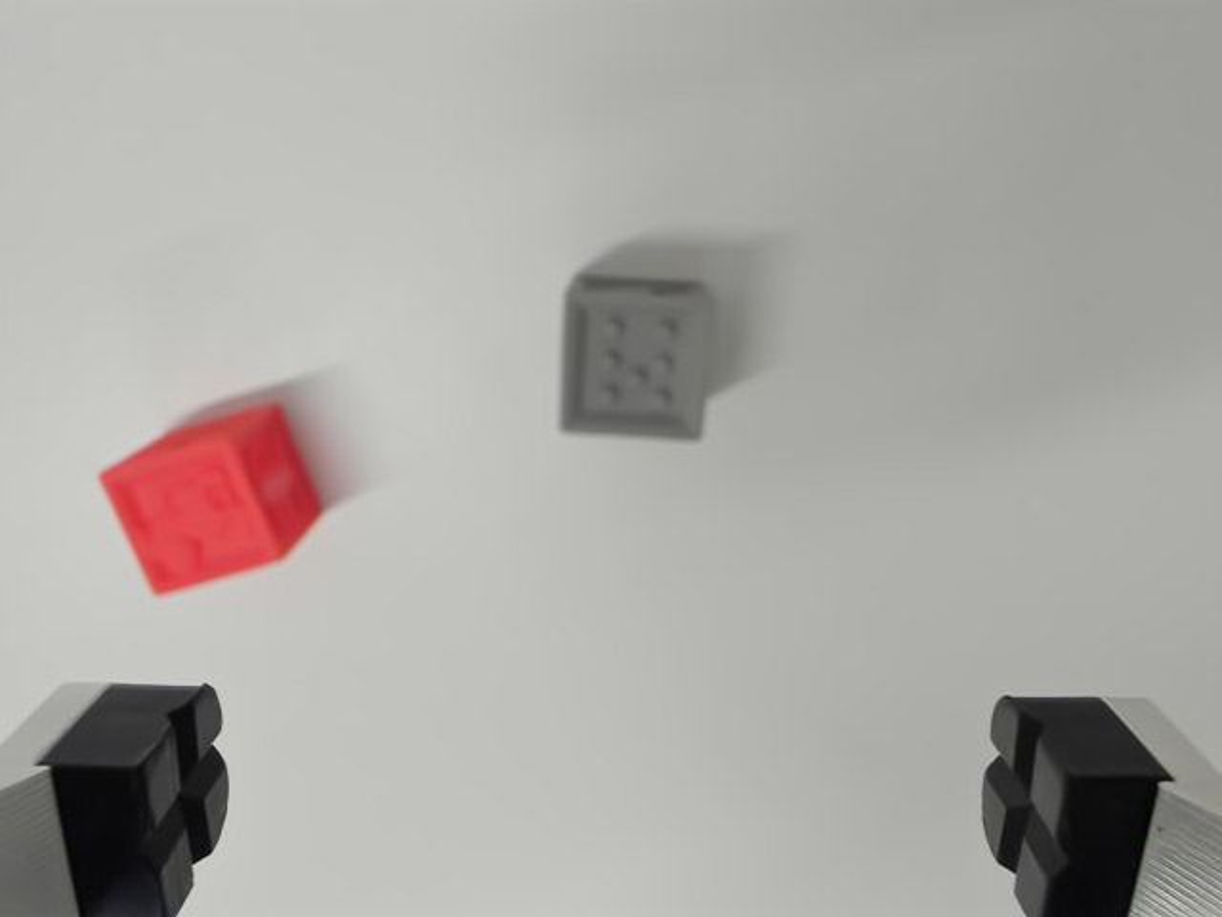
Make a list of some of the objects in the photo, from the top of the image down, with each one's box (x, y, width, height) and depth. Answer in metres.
- gray cube: [561, 275, 151, 164], 0.361 m
- red cube: [101, 405, 220, 189], 0.378 m

